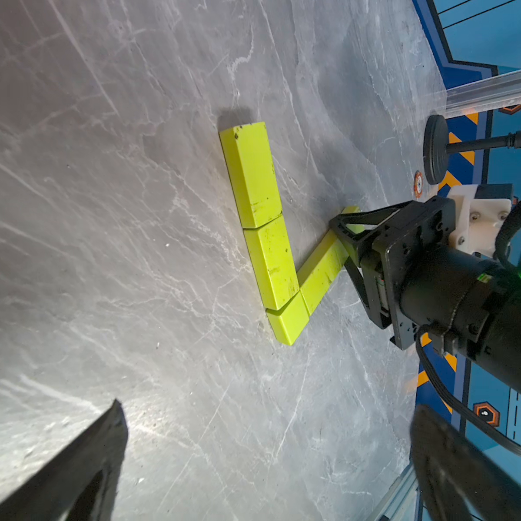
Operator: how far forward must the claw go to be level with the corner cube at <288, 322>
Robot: about 119mm
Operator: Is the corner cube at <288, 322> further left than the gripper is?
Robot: no
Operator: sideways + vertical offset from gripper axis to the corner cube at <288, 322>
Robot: 13mm to the right / 58mm down
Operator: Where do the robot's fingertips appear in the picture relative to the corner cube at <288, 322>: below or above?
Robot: below
